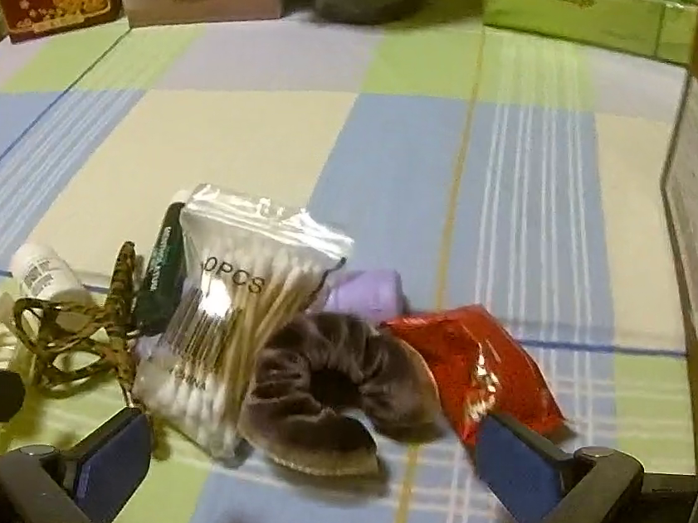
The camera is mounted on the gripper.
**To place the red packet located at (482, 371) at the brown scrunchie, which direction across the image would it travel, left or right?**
left

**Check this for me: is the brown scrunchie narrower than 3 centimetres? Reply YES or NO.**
NO

